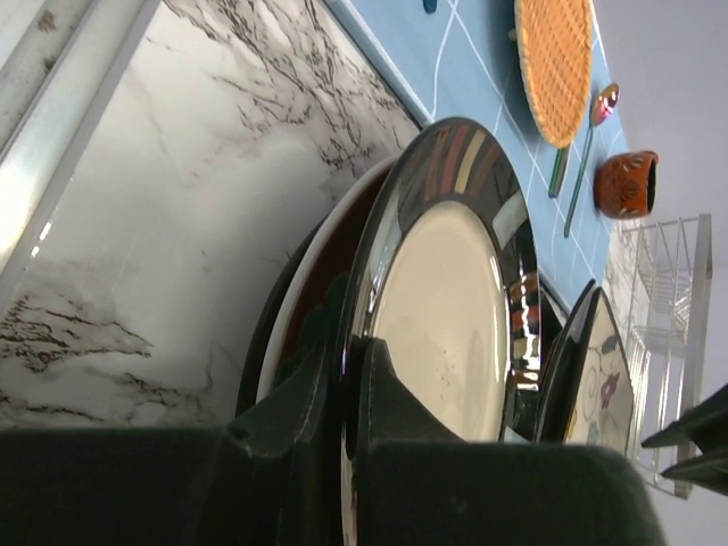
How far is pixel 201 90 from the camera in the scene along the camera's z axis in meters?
0.150

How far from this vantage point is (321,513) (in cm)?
9.9

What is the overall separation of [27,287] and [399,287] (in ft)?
0.417

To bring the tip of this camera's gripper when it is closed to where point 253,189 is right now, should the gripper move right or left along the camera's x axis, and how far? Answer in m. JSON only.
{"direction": "left", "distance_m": 0.037}

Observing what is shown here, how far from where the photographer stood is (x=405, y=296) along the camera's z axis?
19.4 cm

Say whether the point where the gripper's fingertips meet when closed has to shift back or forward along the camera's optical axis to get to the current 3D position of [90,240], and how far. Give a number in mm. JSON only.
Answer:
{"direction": "back", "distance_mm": 22}

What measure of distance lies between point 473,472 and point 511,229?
234 millimetres

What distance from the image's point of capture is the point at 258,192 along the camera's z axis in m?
0.171

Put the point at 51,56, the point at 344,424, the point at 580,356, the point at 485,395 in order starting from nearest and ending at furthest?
the point at 344,424
the point at 51,56
the point at 485,395
the point at 580,356

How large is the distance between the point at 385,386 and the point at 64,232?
99 millimetres

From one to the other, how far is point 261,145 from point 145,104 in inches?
1.73

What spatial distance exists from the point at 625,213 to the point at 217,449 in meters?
0.603

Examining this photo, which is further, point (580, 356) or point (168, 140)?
point (580, 356)

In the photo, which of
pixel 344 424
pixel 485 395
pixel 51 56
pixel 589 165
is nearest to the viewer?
pixel 344 424

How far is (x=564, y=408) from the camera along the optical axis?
0.308 m

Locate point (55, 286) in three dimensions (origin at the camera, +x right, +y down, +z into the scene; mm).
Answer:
(-86, 2, 121)

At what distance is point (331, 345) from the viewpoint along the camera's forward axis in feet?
0.398

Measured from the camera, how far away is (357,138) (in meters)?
0.211

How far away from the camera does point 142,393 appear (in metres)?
0.142

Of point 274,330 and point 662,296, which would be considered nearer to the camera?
point 274,330

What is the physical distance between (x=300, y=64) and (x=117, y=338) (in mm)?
126

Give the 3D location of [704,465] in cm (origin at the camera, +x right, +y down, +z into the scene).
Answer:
(27.4, 15.2, 35.7)

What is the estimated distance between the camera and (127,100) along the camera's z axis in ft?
0.432

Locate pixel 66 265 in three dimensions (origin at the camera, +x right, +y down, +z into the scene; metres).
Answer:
(-0.084, -0.004, 0.123)

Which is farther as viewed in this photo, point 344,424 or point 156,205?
point 156,205

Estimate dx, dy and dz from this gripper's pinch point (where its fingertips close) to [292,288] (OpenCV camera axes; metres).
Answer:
(-0.018, -0.016, -0.003)

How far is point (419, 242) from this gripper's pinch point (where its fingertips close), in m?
0.067
